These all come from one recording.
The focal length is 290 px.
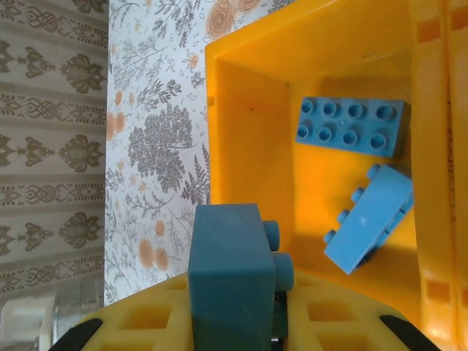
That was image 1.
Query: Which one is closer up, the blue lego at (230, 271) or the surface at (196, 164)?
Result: The blue lego at (230, 271)
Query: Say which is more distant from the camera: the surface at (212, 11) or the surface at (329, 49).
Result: The surface at (212, 11)
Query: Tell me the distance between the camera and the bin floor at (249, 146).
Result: 18.6 cm
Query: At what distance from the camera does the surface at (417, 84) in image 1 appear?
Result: 9.9 cm
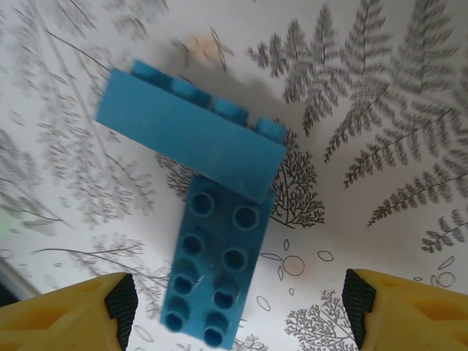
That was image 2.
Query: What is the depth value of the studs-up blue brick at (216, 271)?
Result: 10.4 cm
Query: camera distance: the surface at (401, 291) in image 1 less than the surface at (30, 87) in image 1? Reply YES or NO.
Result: YES
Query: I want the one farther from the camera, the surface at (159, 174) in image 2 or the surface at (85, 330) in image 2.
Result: The surface at (159, 174) in image 2
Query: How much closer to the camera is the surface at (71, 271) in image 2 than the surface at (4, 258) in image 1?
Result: 30.5 cm
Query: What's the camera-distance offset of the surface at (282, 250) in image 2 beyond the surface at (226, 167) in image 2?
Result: 3.1 cm
